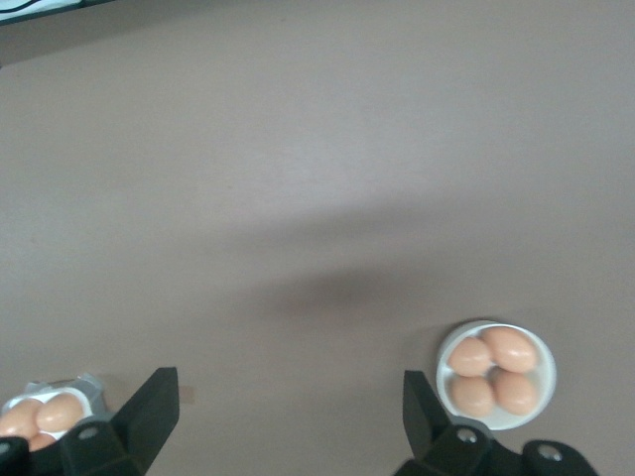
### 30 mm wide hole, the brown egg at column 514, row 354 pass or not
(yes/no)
No

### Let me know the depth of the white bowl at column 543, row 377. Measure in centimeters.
Roughly 40.9 cm.

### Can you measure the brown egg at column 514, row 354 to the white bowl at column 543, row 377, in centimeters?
roughly 4.5 cm

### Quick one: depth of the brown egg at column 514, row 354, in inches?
About 15.8 in from the camera.

